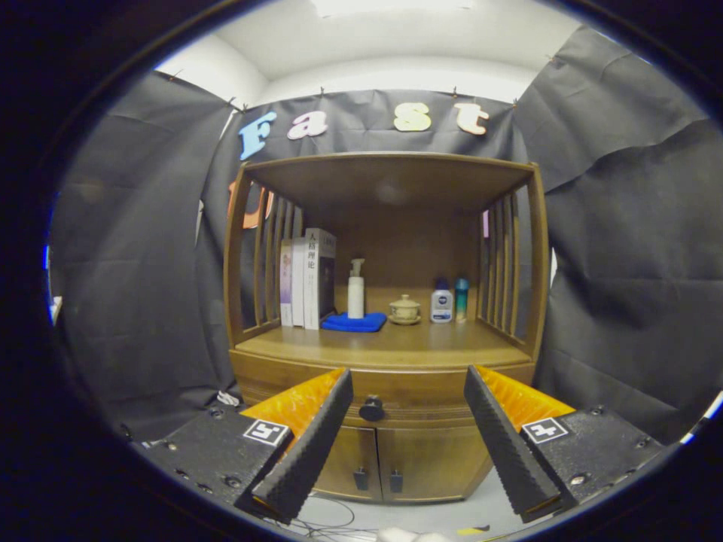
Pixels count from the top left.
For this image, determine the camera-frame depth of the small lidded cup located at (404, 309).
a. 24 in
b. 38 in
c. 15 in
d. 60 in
a
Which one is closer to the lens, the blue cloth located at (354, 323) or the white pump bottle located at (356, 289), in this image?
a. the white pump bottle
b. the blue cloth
b
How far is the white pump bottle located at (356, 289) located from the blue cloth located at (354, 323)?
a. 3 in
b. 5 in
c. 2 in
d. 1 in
b
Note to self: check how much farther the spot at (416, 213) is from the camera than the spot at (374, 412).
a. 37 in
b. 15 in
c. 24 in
b
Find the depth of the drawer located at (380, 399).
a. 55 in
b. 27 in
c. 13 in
c
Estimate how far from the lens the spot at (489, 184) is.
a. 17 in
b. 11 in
a
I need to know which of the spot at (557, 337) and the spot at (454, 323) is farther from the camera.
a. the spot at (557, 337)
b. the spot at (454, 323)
a
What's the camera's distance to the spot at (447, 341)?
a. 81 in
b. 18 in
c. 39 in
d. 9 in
b
